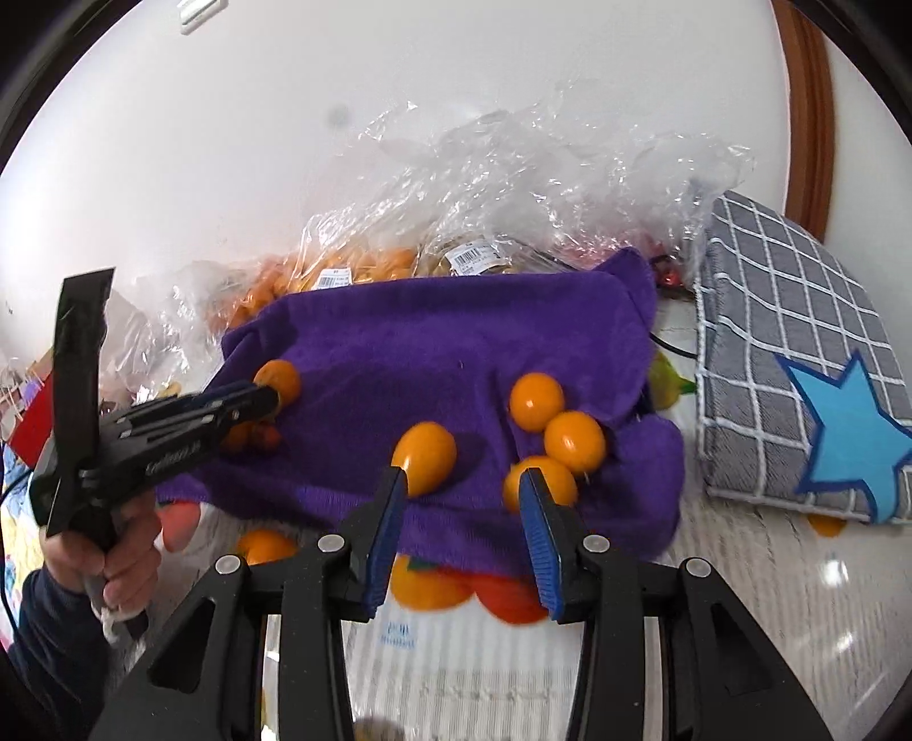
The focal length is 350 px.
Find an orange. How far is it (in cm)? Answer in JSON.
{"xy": [536, 397], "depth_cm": 19.0}
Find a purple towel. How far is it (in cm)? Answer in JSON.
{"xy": [385, 358], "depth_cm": 27.8}
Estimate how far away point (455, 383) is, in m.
0.242
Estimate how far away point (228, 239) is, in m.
0.432
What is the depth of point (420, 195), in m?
0.345
